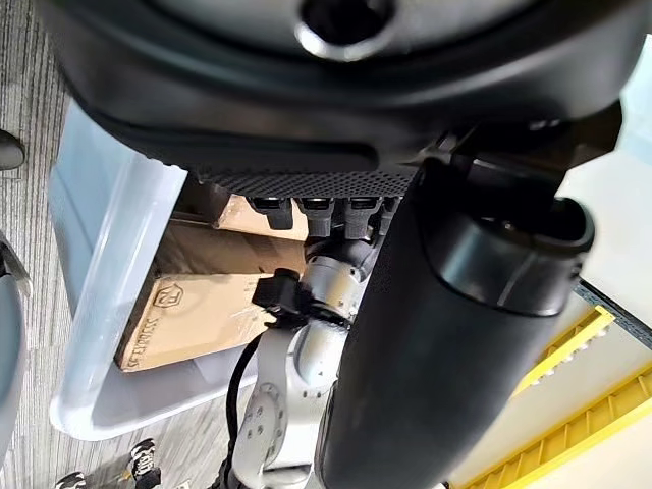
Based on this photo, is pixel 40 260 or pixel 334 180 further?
pixel 40 260

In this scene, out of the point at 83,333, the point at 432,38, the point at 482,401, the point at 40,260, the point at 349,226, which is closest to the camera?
the point at 432,38

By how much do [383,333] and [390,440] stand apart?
0.028 m

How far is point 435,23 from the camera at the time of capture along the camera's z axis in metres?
0.037

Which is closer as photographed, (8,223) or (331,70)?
(331,70)

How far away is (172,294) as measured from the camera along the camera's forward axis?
0.951ft

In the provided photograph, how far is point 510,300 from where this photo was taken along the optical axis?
2.03 inches

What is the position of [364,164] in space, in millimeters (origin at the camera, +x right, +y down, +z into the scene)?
(4, -17, 58)

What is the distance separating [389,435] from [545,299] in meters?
0.046

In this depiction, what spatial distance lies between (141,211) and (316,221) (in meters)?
0.112

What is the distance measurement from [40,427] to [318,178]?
4.447 feet

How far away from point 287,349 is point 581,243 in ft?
0.698

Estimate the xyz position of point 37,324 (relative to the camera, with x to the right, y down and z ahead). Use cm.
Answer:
(-70.3, 15.6, 70.7)

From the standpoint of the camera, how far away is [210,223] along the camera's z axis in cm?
33.2

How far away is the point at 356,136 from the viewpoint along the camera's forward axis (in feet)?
0.165

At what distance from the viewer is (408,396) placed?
0.065m

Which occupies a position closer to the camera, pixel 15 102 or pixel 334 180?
pixel 334 180

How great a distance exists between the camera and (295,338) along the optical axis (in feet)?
0.772

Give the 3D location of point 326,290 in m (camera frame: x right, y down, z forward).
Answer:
(-0.011, 0.026, 0.238)

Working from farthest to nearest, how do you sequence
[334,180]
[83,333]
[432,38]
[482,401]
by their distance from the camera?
[83,333]
[334,180]
[482,401]
[432,38]

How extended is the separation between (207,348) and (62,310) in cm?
61.3

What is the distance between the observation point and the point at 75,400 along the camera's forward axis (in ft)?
0.800

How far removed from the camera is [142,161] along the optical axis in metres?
0.173
